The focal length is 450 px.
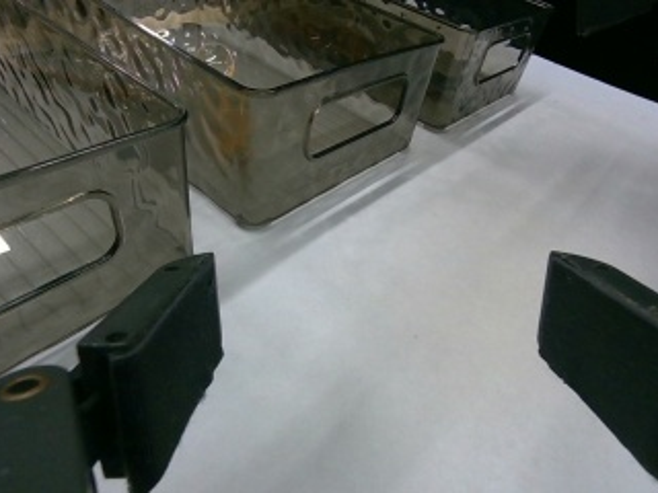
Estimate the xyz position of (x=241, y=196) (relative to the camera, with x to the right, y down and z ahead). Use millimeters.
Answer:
(-43, -25, 221)

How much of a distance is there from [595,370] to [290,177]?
0.565 ft

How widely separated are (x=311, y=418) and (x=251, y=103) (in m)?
0.125

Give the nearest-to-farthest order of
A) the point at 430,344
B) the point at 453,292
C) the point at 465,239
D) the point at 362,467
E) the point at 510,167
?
the point at 362,467 < the point at 430,344 < the point at 453,292 < the point at 465,239 < the point at 510,167

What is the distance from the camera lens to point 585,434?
0.174 meters

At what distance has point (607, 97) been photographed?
0.459 metres

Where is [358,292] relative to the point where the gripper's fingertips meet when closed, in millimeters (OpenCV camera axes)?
(1, 14, 100)

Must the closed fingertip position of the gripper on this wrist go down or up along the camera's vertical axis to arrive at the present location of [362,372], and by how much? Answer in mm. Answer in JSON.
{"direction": "down", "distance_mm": 44}

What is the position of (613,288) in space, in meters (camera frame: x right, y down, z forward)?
(0.052, 0.008, 0.078)

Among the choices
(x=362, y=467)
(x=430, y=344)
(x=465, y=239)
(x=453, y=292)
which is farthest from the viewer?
(x=465, y=239)

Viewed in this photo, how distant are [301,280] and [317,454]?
8.2cm

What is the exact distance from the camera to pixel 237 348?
0.182m

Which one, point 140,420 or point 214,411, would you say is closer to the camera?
point 140,420

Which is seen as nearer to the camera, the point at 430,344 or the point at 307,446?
the point at 307,446

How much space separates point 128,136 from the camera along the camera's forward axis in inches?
5.69

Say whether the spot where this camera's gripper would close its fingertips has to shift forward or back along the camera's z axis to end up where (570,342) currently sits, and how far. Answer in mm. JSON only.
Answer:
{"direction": "back", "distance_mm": 25}

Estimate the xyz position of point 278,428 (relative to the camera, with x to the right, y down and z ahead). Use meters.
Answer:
(-0.018, 0.065, 0.160)

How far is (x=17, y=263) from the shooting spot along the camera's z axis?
0.189 metres

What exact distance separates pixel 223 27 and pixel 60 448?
423 millimetres

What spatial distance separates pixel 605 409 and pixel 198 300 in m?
0.080

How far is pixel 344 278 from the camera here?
21.9 cm

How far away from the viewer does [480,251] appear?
0.247 metres

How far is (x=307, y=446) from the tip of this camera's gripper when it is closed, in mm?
79

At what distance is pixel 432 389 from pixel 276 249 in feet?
0.329

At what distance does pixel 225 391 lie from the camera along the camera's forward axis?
0.552 ft

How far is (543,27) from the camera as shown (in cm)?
38.5

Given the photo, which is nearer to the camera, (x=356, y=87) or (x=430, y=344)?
(x=430, y=344)
